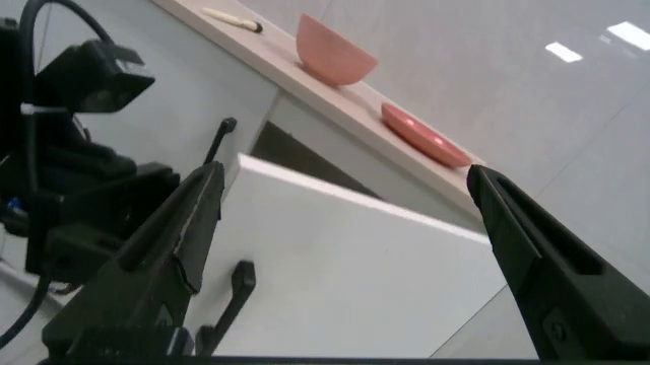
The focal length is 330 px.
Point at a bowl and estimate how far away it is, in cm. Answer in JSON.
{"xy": [335, 51], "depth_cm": 48.4}
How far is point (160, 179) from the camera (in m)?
0.24
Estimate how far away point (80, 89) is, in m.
0.19
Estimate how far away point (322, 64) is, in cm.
49.9
